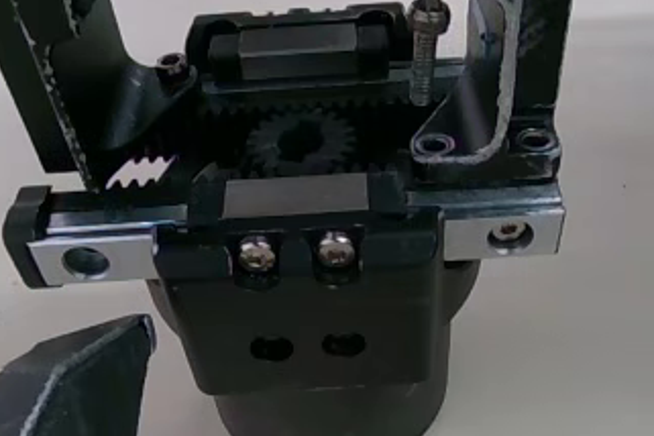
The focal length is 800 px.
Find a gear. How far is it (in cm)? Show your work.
Position in the image: (312, 141)
Edges: (247, 146), (354, 140)
Apparent size = √((354 - 247)² + (146 - 140)²) = 107 px
Real size ≈ 1.6 cm
Distance = focal length · real size / apparent size = 800 · 1.6 / 107 = 12.0 cm
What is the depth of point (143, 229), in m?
0.10
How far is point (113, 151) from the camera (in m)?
0.11
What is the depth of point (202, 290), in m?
0.10
